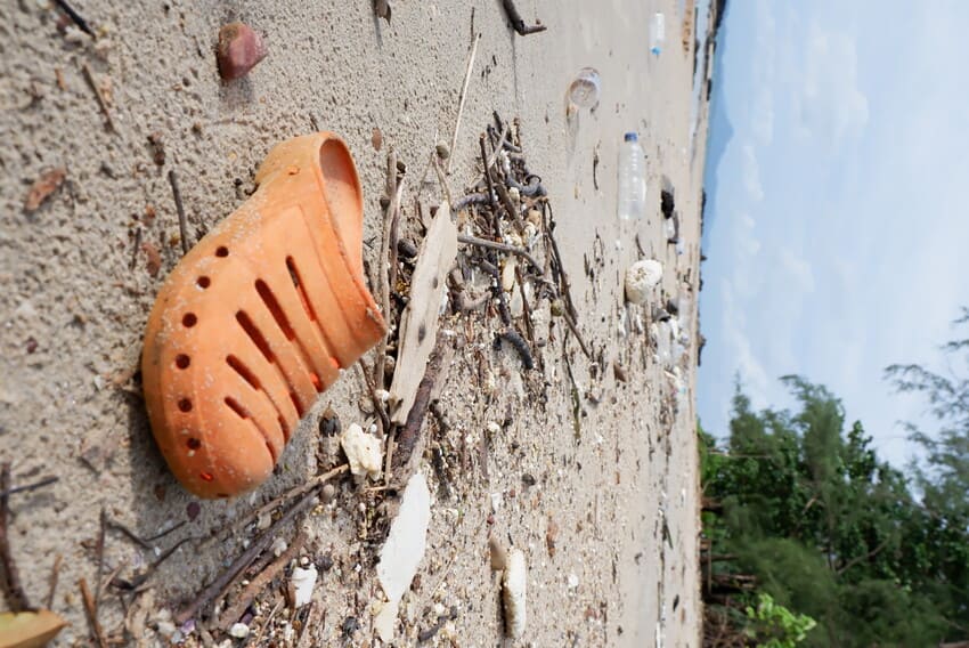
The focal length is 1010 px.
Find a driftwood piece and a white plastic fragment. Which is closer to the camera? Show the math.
Driftwood piece: pixel (422, 312), depth: about 85.9 cm
White plastic fragment: pixel (514, 593), depth: about 102.6 cm
Comparison: 85.9 < 102.6
Closer: driftwood piece
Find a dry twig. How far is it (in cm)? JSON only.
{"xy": [463, 98], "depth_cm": 98.4}
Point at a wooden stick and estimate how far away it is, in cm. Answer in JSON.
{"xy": [258, 541], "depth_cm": 67.2}
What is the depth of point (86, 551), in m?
0.564
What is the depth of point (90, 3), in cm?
56.8
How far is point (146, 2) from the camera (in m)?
0.597
